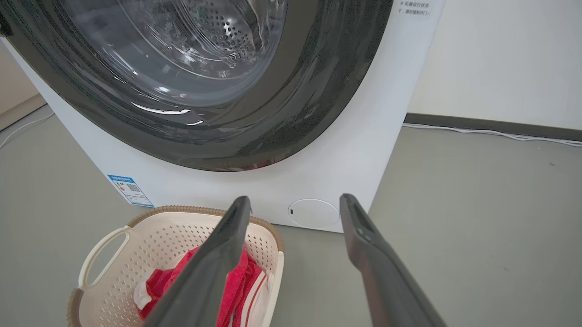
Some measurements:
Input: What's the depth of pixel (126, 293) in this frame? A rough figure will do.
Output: 41 centimeters
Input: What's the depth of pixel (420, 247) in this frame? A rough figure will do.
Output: 54 centimeters
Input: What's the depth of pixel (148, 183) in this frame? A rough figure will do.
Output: 53 centimeters
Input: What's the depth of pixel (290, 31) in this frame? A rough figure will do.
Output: 24 centimeters
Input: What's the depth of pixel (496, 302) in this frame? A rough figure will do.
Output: 45 centimeters
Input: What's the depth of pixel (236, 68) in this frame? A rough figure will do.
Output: 32 centimeters
